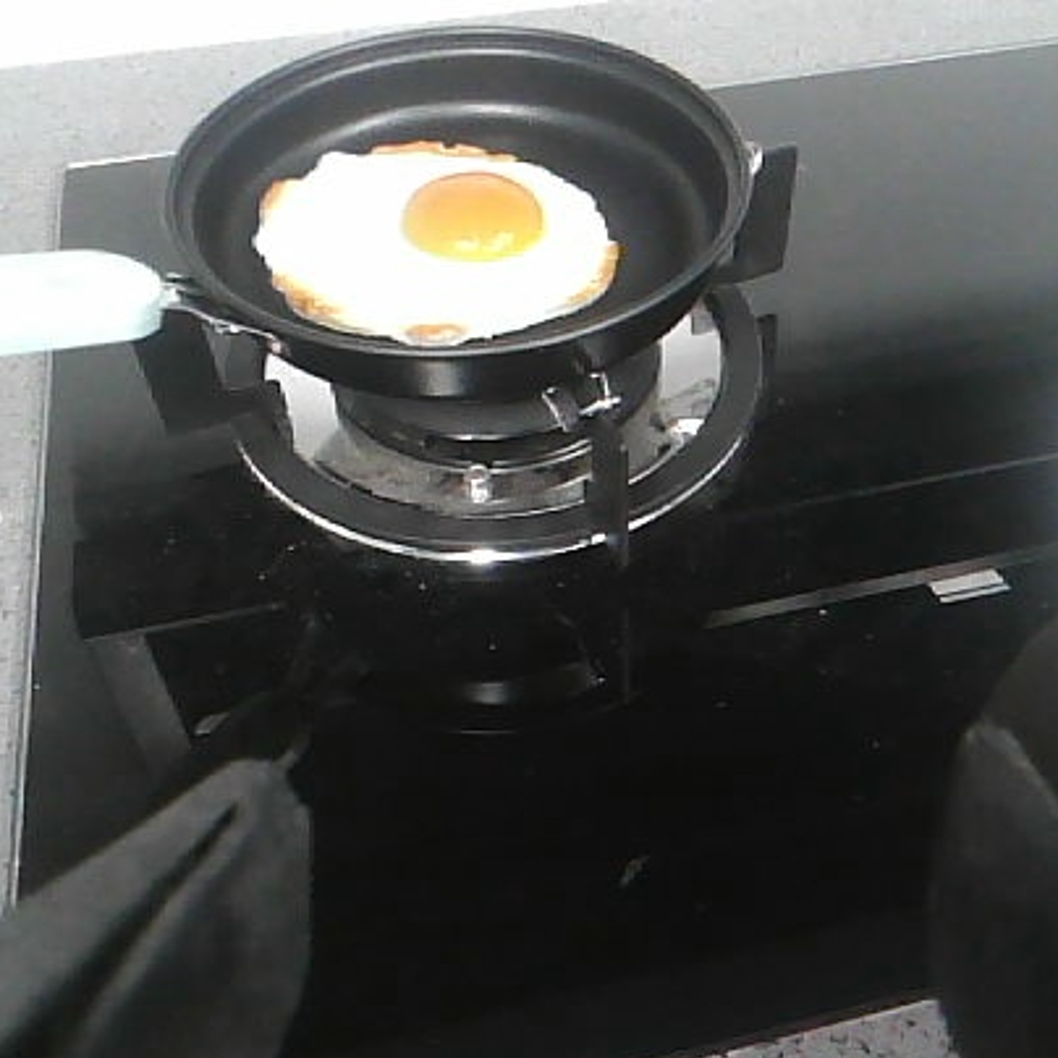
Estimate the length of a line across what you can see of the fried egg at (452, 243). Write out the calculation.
Real size: about 10.3 cm
Edges: (255, 243), (614, 243)
Size in pixels = 614 - 255 = 359 px
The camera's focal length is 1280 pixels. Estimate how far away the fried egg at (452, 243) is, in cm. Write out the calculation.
Distance = focal length * real size / size in pixels = 1280 * 10.3 / 359 = 36.7 cm
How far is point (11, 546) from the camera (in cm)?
39.3
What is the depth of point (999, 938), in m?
0.10
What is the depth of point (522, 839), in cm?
32.2
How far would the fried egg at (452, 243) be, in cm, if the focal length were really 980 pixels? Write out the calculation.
Distance = focal length * real size / size in pixels = 980 * 10.3 / 359 = 28.1 cm
